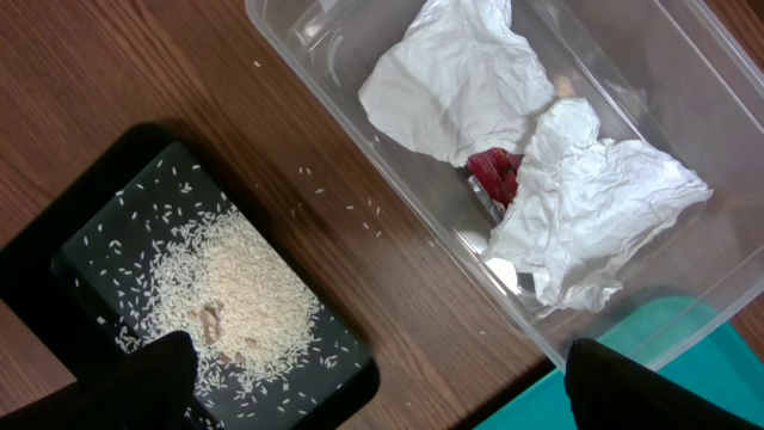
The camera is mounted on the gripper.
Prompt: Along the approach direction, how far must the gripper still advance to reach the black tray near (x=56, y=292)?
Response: Estimated 20 cm.

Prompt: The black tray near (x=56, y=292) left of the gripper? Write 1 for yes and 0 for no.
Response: 1

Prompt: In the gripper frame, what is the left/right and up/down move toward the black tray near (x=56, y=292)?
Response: It's 28 cm to the left and 13 cm down in the gripper's frame.

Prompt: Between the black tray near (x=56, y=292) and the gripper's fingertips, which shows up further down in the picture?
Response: In the picture, the gripper's fingertips appear further down.

